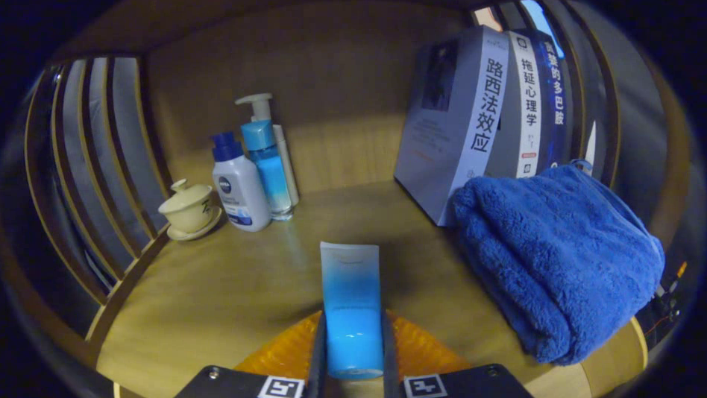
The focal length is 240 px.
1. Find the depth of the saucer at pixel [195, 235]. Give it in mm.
261 mm
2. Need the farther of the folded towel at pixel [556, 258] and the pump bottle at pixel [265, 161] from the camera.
the pump bottle
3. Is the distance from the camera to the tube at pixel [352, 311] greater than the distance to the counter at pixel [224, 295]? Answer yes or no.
no
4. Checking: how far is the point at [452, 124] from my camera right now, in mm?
218 mm
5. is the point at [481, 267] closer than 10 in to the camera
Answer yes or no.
yes
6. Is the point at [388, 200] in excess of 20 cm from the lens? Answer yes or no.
yes
